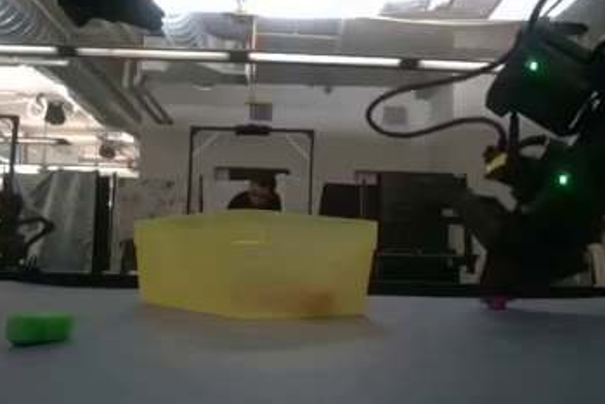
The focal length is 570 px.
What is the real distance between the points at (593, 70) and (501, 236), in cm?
14.4
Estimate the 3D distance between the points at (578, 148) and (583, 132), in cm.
1.3
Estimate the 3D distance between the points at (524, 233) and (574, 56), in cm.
14.5
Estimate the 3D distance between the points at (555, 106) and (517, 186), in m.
0.079
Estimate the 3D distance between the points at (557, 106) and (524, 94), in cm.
2.6
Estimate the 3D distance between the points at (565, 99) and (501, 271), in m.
0.152
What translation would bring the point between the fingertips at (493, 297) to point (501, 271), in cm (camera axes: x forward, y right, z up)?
-4.2, -0.7, 2.9
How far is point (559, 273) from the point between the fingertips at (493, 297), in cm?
6.3
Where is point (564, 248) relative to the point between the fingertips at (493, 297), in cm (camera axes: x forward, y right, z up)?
-3.0, 5.3, 4.8
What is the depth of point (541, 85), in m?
0.431
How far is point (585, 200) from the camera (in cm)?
43.8
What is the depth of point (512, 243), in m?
0.425
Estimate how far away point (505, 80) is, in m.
0.443
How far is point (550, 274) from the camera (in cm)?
50.3
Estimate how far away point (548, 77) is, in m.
0.428
